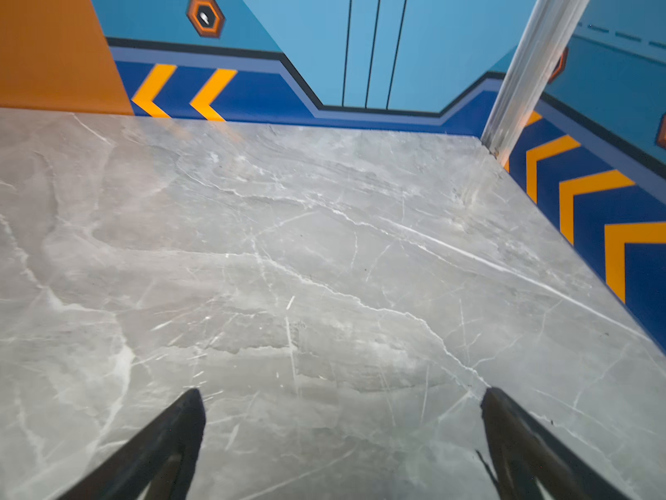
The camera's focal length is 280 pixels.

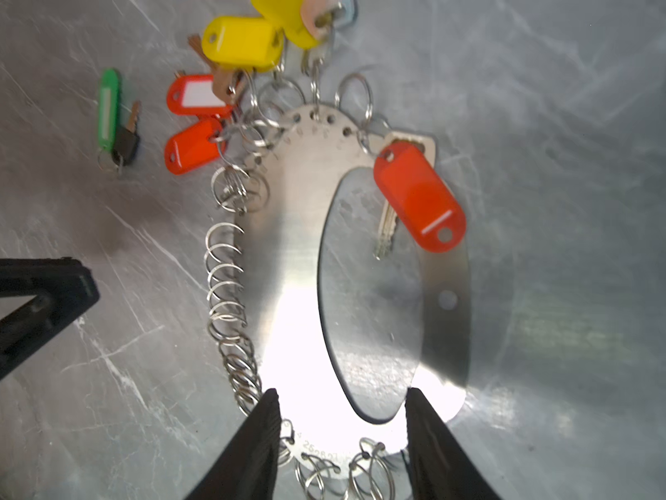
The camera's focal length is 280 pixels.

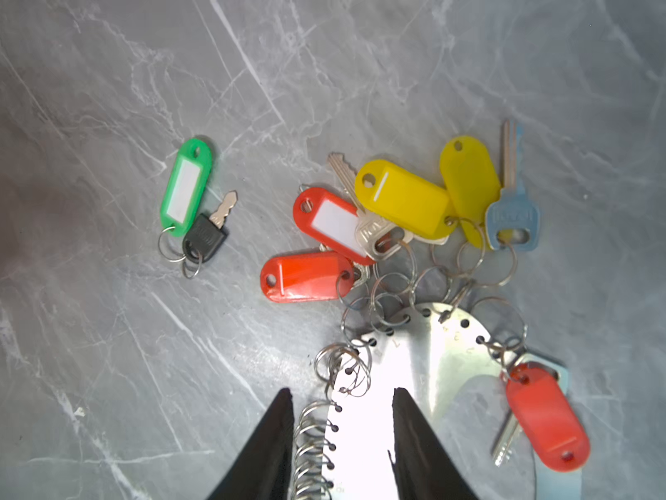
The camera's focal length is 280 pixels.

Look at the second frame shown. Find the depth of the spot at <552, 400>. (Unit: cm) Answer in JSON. {"result_cm": 10.9}
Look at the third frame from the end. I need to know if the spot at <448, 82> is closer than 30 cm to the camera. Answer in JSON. {"result": false}
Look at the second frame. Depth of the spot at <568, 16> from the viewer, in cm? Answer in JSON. {"result_cm": 9.5}
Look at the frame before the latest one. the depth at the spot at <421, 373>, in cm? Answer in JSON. {"result_cm": 12.8}
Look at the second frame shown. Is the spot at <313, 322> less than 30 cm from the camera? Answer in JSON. {"result": true}
